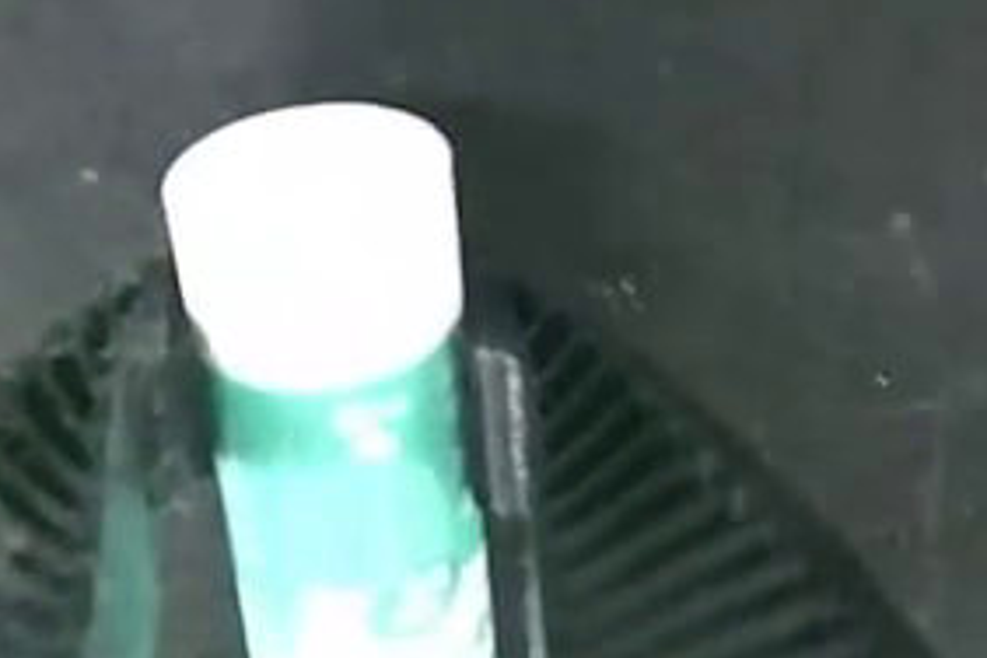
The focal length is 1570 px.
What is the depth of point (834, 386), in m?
0.138
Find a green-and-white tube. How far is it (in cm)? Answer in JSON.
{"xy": [313, 215], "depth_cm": 11.8}
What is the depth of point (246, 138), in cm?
12.5
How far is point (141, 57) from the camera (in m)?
0.125
